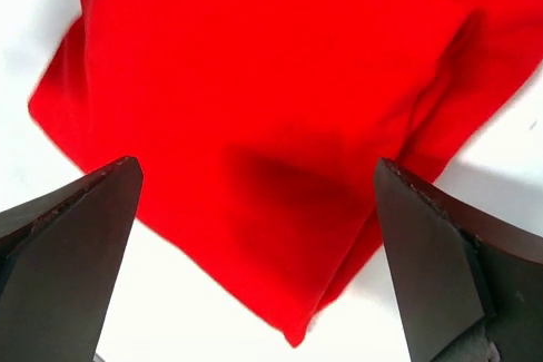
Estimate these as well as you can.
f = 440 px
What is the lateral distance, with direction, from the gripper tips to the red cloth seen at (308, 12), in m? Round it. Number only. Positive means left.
-0.02

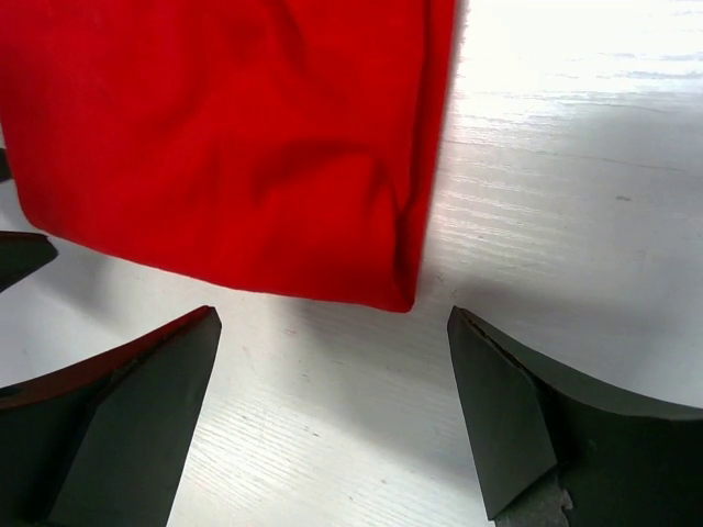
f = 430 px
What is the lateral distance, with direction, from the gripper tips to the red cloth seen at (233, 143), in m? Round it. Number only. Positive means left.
+0.04

